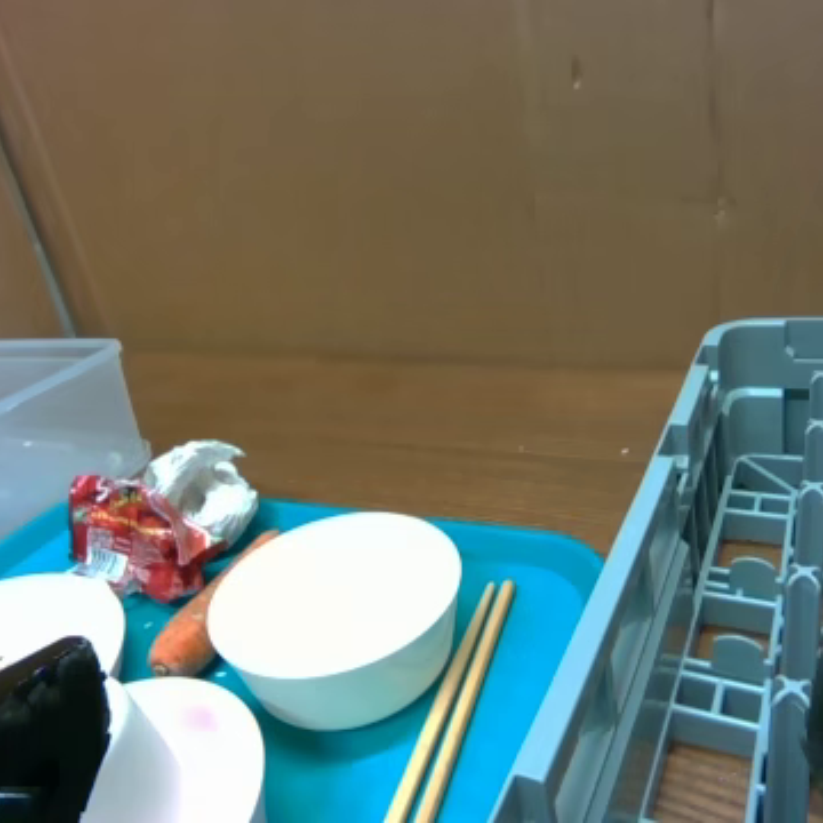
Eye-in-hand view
claw tip to the red shiny snack wrapper distance	0.413 m
end effector approach distance the white bowl at (332,613)	0.202 m
sideways move to the white bowl at (332,613)	0.058 m to the left
